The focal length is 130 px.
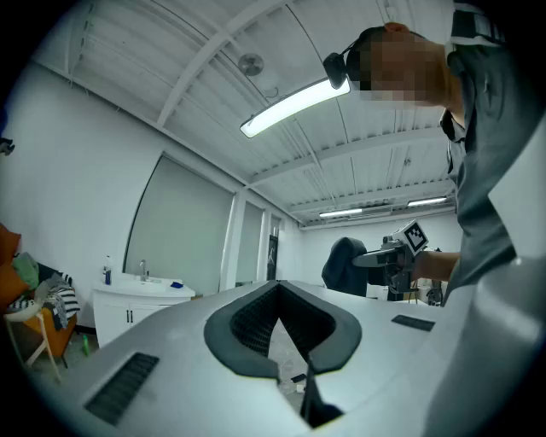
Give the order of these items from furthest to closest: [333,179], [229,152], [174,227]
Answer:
[333,179], [229,152], [174,227]

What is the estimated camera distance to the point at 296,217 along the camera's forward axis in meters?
4.35

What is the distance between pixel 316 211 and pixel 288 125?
2736mm

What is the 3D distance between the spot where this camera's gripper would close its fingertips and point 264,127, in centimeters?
151.0

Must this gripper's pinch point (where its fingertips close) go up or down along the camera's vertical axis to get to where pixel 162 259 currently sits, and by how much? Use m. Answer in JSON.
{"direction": "down", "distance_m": 0.519}

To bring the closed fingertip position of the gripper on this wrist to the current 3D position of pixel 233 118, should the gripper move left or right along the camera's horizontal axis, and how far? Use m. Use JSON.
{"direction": "left", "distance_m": 0.556}

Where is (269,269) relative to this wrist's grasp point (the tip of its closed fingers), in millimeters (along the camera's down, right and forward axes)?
(1354, -178, 3296)

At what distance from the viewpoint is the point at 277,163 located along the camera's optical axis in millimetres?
2213

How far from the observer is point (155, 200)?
1.40 m

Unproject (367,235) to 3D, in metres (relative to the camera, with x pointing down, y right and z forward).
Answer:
(0.549, 2.851, 3.487)

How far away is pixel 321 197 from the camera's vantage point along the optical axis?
326.9 centimetres

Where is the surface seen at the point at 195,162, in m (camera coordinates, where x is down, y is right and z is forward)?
(-0.907, -1.290, 1.802)

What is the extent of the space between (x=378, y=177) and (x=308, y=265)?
10.938ft

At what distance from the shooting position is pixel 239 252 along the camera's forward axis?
257.7 centimetres

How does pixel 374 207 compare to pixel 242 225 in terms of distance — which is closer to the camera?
pixel 242 225

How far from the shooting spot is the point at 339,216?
406.7 cm

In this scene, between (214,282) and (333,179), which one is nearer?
(214,282)

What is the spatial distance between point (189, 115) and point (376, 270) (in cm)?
231.8

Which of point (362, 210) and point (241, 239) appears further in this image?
point (362, 210)

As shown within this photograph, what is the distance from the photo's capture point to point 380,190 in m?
2.59

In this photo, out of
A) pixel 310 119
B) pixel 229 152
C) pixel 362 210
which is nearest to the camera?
pixel 310 119

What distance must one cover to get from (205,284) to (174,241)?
34.34 inches

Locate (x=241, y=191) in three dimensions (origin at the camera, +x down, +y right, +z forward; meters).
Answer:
(-0.566, -0.724, 2.638)

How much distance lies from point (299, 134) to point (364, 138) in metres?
0.98

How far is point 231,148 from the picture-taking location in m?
1.91

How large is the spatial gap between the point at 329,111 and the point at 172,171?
2348 millimetres

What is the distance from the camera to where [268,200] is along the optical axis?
3.21 m
